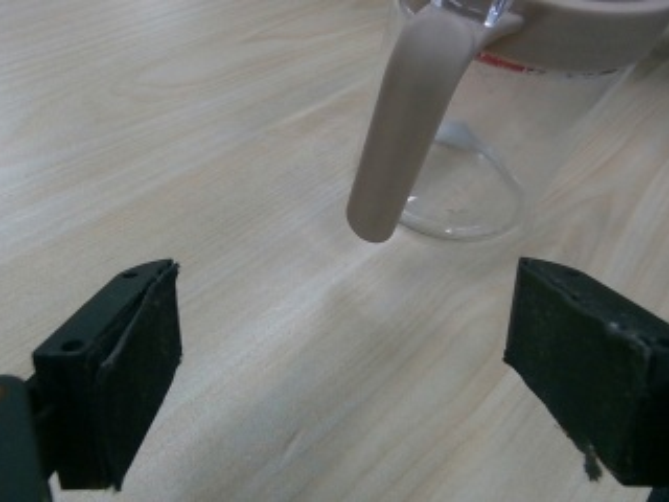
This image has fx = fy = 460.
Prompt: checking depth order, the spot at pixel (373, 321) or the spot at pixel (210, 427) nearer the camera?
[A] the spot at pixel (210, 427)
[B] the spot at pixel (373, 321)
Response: A

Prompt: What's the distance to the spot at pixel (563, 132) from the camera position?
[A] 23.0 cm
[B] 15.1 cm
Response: B

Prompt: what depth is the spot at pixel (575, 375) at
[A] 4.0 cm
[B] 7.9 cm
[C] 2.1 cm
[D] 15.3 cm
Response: B

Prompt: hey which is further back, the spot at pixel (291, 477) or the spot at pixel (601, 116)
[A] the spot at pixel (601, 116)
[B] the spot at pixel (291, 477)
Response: A

